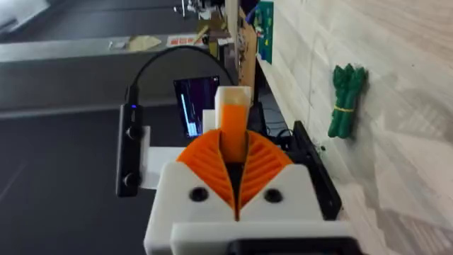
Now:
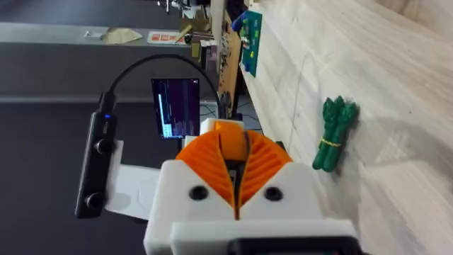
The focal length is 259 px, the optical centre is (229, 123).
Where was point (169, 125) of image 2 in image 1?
[193, 124]
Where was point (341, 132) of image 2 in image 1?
[352, 97]
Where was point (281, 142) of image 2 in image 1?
[299, 121]
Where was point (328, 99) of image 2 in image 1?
[337, 66]
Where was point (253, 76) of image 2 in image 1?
[269, 63]
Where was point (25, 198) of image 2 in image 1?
[68, 201]
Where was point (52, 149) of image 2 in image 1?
[87, 155]
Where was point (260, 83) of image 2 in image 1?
[277, 68]
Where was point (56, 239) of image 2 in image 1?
[97, 237]
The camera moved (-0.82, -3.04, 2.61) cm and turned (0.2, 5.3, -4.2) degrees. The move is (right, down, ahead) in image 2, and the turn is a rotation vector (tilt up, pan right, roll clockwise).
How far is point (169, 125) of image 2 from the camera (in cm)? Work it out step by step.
Same point in image 1: (193, 124)
Lens distortion: small
Without the rotation = (193, 124) rotated by (-0.2, -5.3, 4.2) degrees = (168, 121)
Disparity in y = 121 - 125 = -4 px, too small to triangulate
Estimated depth: about 239.3 cm
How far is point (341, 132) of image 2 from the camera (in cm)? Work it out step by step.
Same point in image 1: (352, 97)
Lens distortion: small
Without the rotation = (352, 97) rotated by (-0.2, -5.3, 4.2) degrees = (325, 107)
Disparity in y = 107 - 132 = -25 px
Pixels from centre = 107 - 123 = -16 px
Depth = (focal length * move down - pixels from centre * move ahead) / disparity = (259 * (-3.04) - (-16) * 2.61) / (-25) = (-787.36 - (-41.76)) / (-25) = -745.6 / (-25) = 29.8 cm
